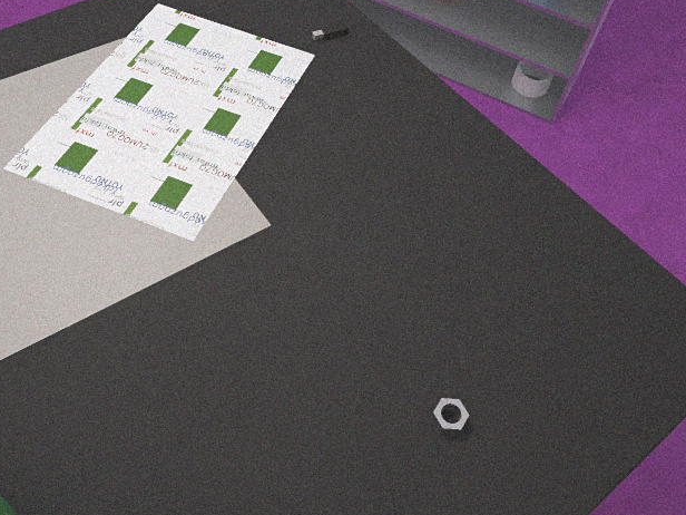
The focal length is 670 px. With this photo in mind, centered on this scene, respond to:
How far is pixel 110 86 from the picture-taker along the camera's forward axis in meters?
0.74

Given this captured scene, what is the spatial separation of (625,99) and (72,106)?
1.47m

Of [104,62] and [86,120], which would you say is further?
[104,62]

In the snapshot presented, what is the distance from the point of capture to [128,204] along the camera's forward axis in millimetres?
654

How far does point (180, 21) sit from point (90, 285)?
376 mm

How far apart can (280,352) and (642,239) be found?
1.16m

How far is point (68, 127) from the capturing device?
2.309 feet

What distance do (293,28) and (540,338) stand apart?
479 millimetres

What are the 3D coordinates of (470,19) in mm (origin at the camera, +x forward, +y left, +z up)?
(1636, -312, 581)

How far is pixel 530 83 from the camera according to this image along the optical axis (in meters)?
1.67

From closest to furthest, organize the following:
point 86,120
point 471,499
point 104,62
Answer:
point 471,499
point 86,120
point 104,62

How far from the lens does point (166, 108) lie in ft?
2.39

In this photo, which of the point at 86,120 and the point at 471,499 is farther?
the point at 86,120

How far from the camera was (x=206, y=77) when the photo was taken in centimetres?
76.2

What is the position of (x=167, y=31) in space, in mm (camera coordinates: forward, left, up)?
(800, 209, 269)

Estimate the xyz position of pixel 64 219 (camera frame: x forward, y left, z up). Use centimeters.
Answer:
(63.9, 26.5, 3.6)

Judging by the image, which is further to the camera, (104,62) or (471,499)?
(104,62)

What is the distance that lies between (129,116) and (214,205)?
154mm

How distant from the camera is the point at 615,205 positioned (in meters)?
1.53

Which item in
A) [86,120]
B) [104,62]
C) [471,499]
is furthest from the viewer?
[104,62]

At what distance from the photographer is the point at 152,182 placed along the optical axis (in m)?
0.67

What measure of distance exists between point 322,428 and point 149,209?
0.901ft

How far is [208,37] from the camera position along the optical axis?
2.625 ft
